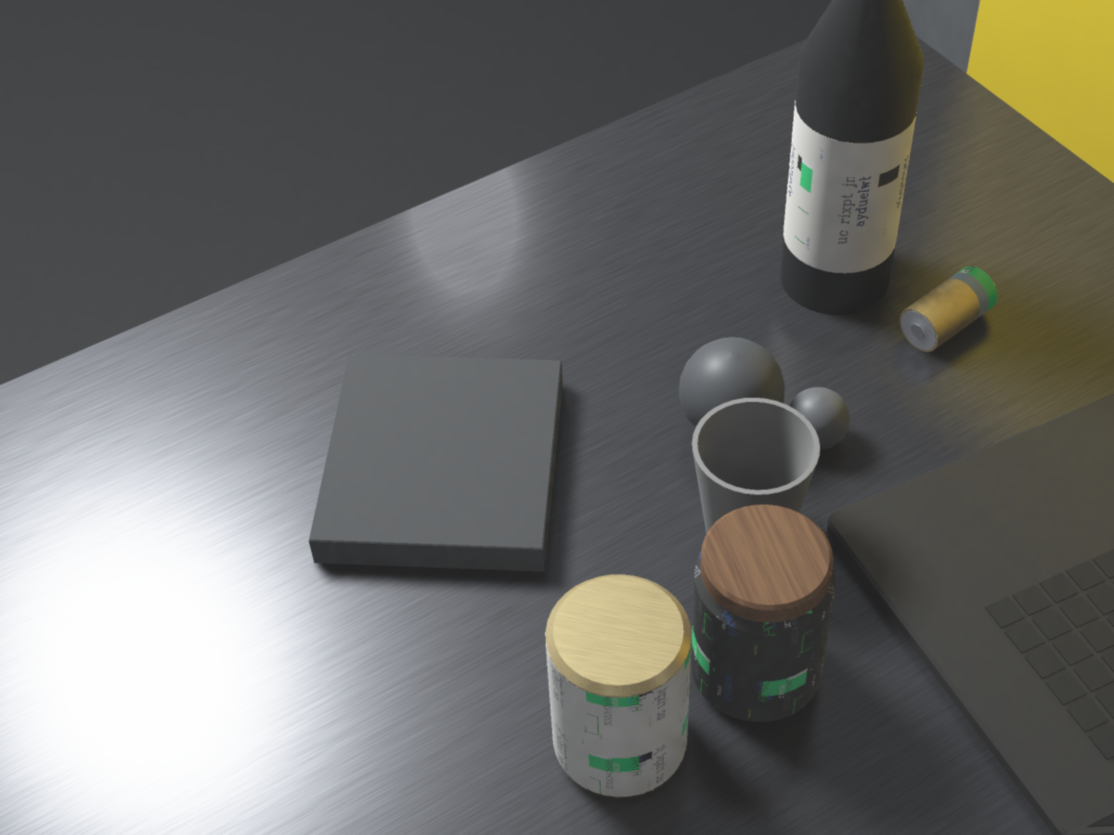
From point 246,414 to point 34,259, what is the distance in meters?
1.645

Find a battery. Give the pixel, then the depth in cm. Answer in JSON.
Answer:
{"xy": [948, 308], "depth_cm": 108.1}

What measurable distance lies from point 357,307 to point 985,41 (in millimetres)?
664

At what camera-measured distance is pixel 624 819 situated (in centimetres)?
88.0

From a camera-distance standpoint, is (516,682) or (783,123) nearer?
(516,682)

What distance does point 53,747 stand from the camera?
3.025ft

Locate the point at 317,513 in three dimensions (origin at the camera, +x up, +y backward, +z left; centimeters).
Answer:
(-5.8, -99.6, 14.6)

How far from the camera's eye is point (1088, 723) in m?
0.893

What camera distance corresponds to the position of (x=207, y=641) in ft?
3.168

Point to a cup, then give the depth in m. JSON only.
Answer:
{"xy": [753, 456], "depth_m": 0.992}

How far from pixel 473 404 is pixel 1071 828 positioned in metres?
0.438

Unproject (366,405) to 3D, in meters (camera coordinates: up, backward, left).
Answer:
(0.007, -1.053, 0.123)

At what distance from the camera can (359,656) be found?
955 millimetres

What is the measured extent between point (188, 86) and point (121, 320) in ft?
1.890

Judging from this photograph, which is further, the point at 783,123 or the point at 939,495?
the point at 783,123

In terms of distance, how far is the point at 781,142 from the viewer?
1.249m

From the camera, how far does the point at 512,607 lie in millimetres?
974

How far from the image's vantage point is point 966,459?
3.348ft
